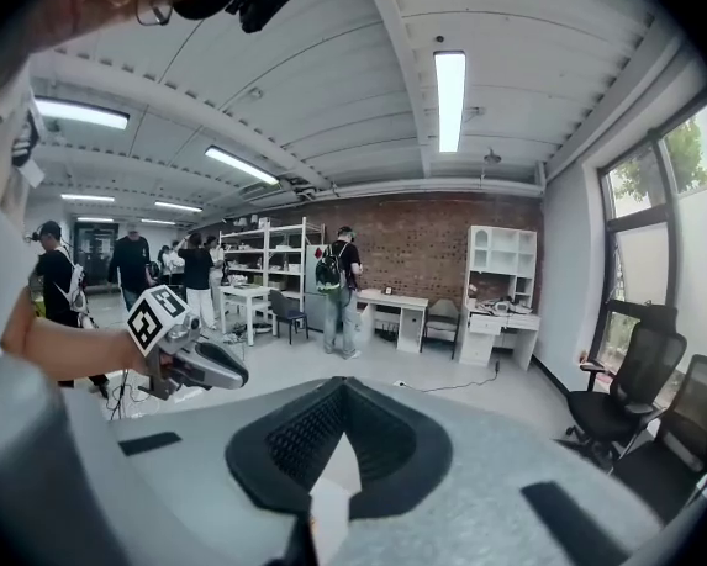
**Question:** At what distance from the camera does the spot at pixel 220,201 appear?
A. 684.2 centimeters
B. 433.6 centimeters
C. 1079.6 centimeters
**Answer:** B.

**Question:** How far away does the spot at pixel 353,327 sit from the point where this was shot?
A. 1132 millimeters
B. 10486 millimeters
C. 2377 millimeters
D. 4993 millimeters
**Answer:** C.

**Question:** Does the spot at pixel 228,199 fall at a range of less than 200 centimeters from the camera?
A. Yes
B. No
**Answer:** B.

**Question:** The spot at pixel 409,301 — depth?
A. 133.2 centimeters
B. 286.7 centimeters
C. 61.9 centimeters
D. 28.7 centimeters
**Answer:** B.

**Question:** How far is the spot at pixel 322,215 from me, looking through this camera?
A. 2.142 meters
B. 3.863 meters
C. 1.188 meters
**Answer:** B.

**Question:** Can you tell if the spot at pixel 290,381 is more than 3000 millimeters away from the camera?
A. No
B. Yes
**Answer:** A.

